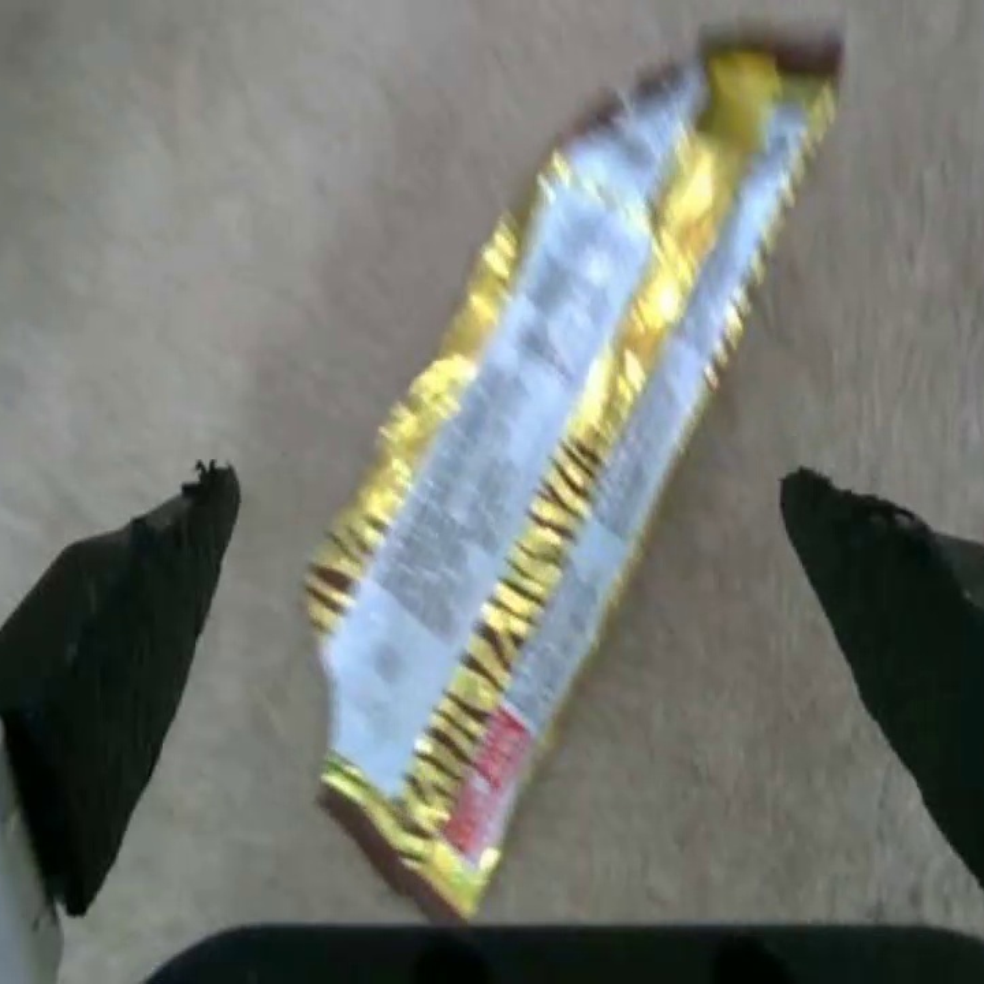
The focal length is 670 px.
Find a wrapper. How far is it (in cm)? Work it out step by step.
Pixel: (465, 582)
Opposite edges: (417, 378), (661, 490)
Span in the image = √((661 - 417)² + (490 - 378)²) = 268 px
Actual span ≈ 7.3 cm
Distance from the camera = focal length · actual span / span in the image = 670 · 7.3 / 268 = 18.2 cm
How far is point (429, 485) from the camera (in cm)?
18.8
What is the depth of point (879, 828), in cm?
17.1
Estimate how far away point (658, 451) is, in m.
0.179
